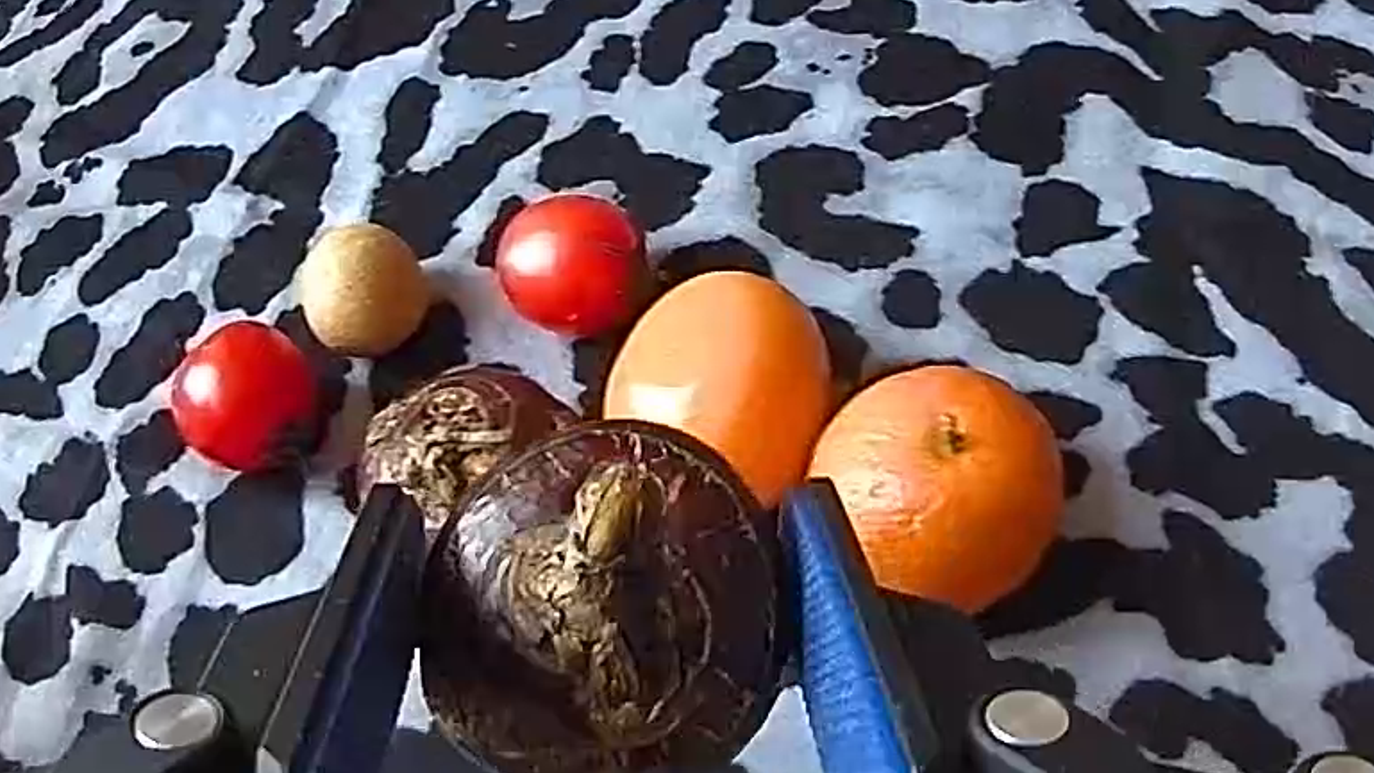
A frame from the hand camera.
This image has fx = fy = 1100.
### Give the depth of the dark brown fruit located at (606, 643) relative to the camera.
9.8 centimetres.

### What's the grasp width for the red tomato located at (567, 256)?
2.9 centimetres wide.

